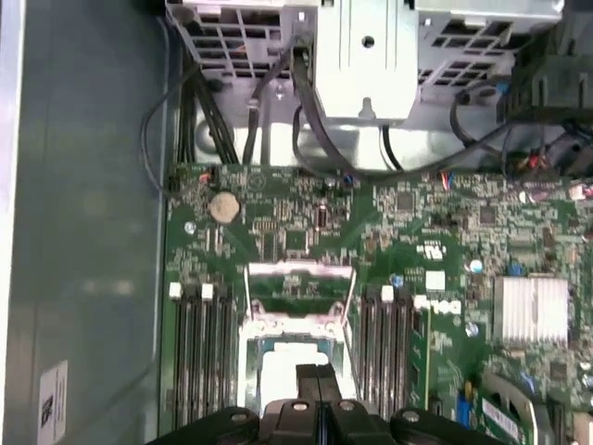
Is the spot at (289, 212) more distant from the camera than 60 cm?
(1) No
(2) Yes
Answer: 1
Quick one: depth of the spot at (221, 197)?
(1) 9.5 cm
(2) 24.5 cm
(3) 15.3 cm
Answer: 2
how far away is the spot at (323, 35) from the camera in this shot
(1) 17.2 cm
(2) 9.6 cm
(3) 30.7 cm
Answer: 1
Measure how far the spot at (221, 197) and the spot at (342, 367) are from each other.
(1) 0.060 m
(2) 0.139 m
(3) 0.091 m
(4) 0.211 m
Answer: 2
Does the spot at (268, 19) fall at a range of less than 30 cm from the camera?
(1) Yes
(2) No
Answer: 1
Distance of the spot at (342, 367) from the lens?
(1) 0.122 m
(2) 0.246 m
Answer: 2
